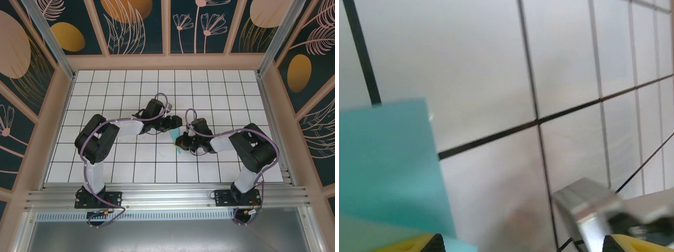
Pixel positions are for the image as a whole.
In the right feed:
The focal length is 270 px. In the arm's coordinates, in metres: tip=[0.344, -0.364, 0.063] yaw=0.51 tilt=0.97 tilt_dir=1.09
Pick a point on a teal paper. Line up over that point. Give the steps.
Teal paper: pixel (370, 167)
Spot straight below the gripper: (435, 220)
Gap right in the image ~ -0.029 m
Gap up in the image ~ 0.026 m
Image right, in the arm's axes = (cos(yaw), sin(yaw)) = (cos(0.51), sin(0.51)) = (0.873, 0.488)
Image up, in the arm's axes = (-sin(yaw), cos(yaw)) = (-0.488, 0.873)
Move = gap right * image right + gap up * image up = -0.029 * (0.873, 0.488) + 0.026 * (-0.488, 0.873) = (-0.038, 0.009) m
Goal = tip + move = (0.344, -0.364) + (-0.038, 0.009) = (0.306, -0.355) m
Length of the move = sqrt((-0.038)**2 + 0.009**2) = 0.039 m
Already lined up (within 0.02 m)? 0.039 >= 0.02, so no
